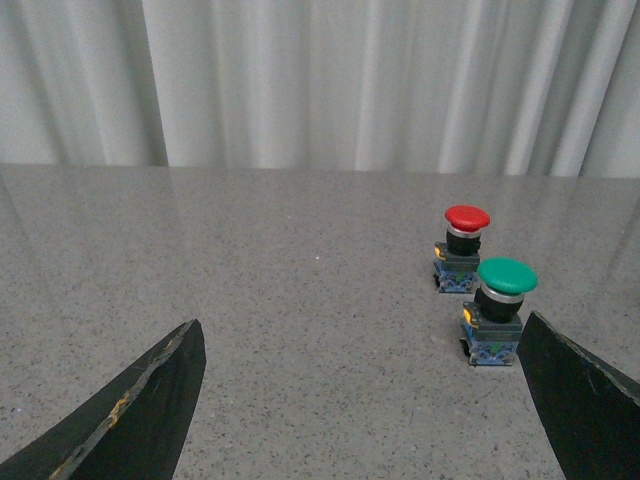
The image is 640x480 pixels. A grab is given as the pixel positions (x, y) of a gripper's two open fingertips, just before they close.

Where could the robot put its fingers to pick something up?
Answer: [[456, 293], [543, 318]]

